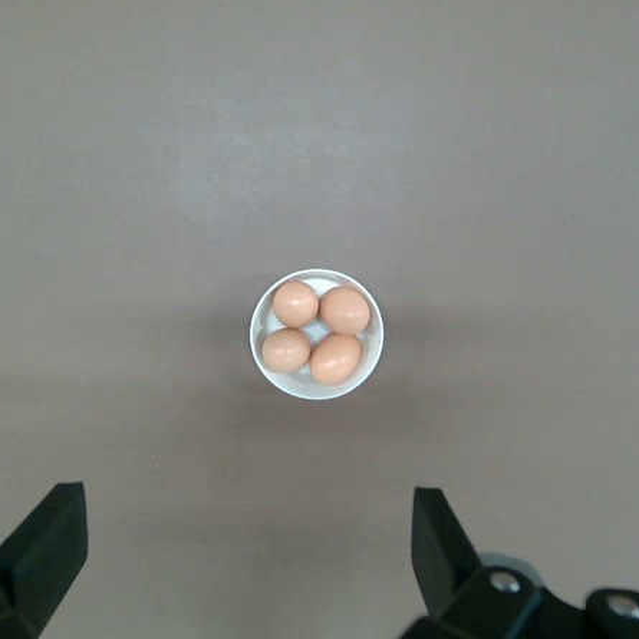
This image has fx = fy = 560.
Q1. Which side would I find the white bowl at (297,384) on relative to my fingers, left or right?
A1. right

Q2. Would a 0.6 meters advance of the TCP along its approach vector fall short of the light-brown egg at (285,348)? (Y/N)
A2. N

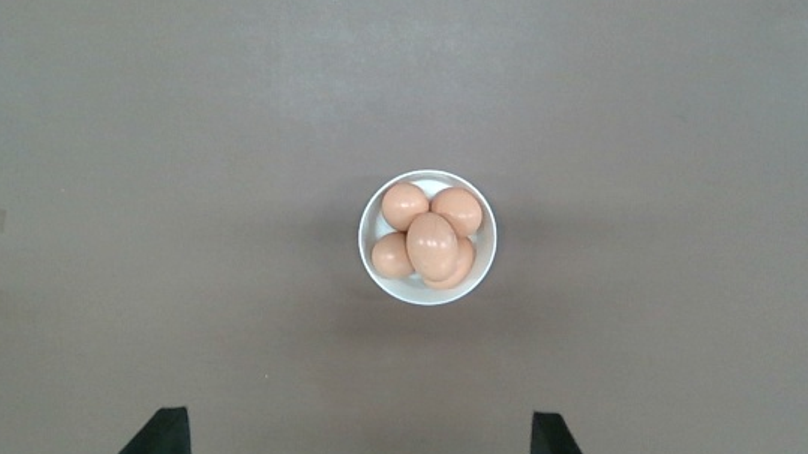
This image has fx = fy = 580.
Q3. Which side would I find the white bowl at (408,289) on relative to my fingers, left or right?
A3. right

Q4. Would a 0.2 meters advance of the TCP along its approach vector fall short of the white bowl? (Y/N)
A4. Y

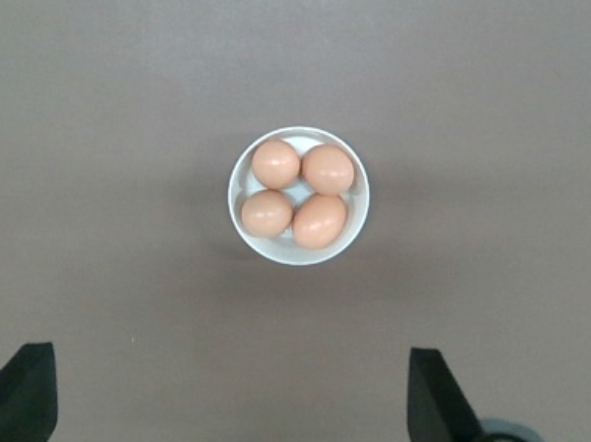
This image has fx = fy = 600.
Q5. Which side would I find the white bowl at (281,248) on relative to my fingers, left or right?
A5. right

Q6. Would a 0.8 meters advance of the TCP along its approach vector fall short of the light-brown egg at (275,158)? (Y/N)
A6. N

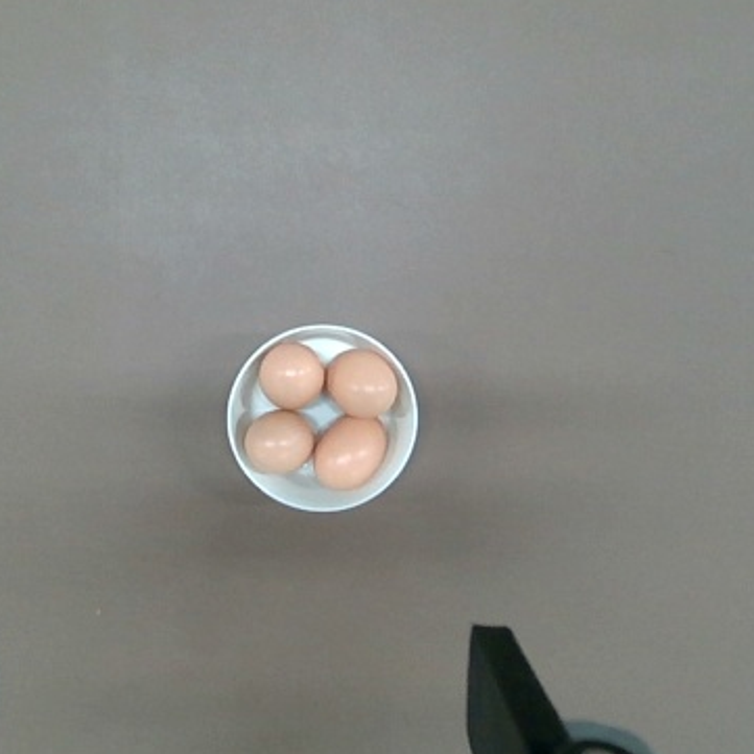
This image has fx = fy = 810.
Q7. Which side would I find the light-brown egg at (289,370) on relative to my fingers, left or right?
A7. right

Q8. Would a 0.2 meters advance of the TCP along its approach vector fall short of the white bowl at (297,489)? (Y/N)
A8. Y

